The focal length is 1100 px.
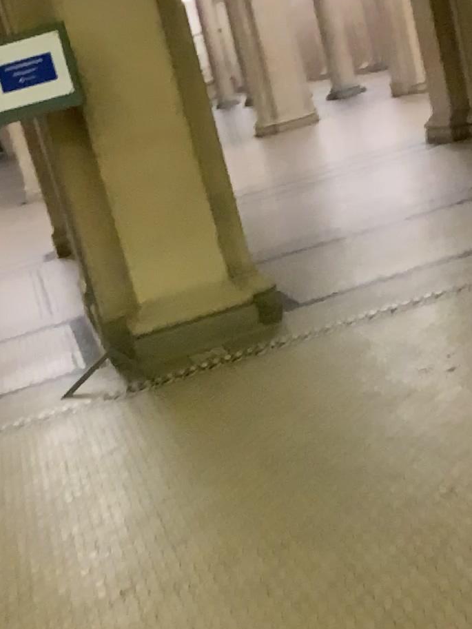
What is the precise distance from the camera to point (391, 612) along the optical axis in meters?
2.77

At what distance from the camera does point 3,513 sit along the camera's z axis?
419 centimetres

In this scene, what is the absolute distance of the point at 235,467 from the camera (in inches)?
160

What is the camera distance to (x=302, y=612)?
2.89 m

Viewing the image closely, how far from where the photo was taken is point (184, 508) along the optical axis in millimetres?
3792

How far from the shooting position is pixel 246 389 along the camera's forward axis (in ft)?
16.2

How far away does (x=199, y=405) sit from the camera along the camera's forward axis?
491 cm
